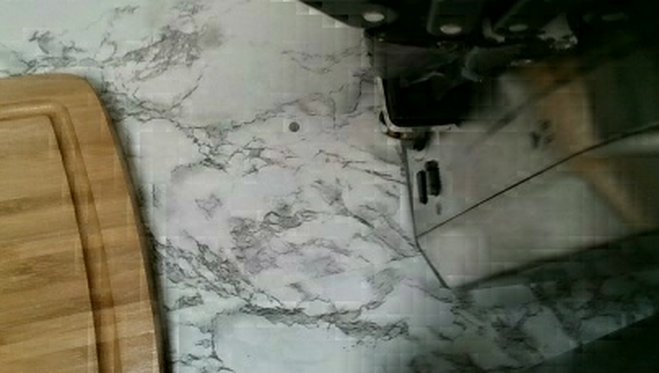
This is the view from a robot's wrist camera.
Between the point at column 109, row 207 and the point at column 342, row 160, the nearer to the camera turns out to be the point at column 109, row 207.
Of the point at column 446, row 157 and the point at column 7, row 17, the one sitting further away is the point at column 7, row 17.
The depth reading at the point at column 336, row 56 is 12 inches.
